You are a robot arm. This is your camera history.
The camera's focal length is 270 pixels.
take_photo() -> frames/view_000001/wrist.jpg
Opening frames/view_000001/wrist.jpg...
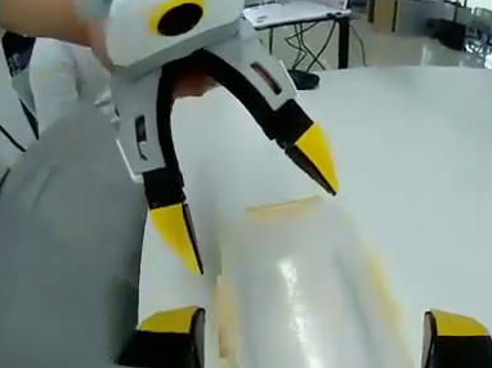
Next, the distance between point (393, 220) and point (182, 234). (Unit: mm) 233
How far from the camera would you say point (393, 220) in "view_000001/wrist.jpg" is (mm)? 272
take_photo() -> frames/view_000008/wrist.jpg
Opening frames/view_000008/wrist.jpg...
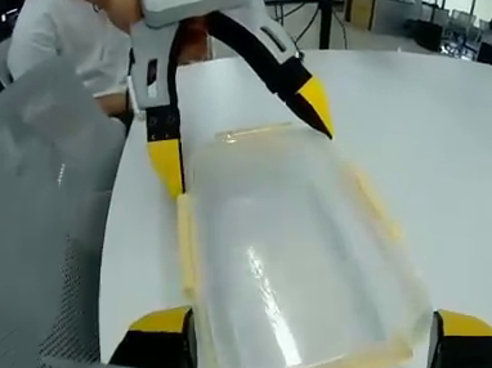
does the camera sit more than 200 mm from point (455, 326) No.
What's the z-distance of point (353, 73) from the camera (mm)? 486
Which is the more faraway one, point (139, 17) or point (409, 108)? point (409, 108)
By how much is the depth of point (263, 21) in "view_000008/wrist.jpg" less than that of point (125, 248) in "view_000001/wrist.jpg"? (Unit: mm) 144
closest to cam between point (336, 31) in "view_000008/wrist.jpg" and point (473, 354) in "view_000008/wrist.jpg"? point (473, 354) in "view_000008/wrist.jpg"
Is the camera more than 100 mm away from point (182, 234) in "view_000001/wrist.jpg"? Yes.
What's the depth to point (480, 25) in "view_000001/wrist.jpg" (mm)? 2769
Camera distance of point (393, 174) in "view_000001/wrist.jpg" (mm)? 324
